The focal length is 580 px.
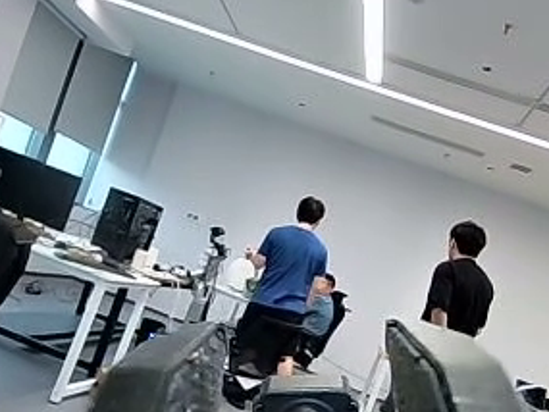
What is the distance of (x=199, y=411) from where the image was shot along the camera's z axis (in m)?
0.077

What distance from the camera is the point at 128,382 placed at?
2.75 inches

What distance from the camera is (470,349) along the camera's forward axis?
7.3 cm

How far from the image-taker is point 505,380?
6.7cm

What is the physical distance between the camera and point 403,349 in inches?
3.18
